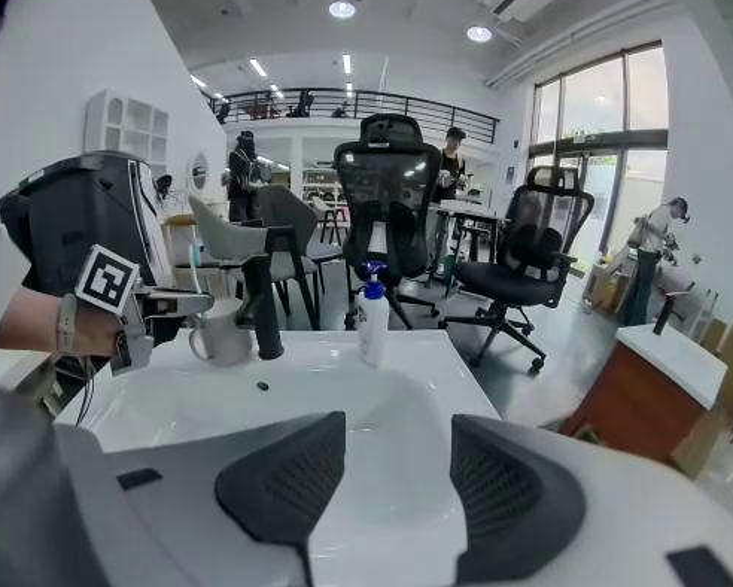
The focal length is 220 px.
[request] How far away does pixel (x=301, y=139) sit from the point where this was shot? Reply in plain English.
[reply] It's about 194.8 in away.
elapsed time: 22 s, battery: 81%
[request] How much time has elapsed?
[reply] 22 seconds have elapsed.
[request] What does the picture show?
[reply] It shows a gripper's view over a white sink in a large, bright room with chairs and people.
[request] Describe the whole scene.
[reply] A white sink with a pump bottle and a mug on its rim sits in front of a gripper's dark jaws. Behind it is a bright, high-ceilinged room with office chairs, tables and a few people standing. There is a railed upper level at the back and tall windows on the right.
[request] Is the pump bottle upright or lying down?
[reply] The pump bottle is standing upright.
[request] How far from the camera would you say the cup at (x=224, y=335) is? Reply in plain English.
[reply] 13.1 in.
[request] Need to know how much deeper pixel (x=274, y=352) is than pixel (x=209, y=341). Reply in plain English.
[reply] 2.0 in farther.
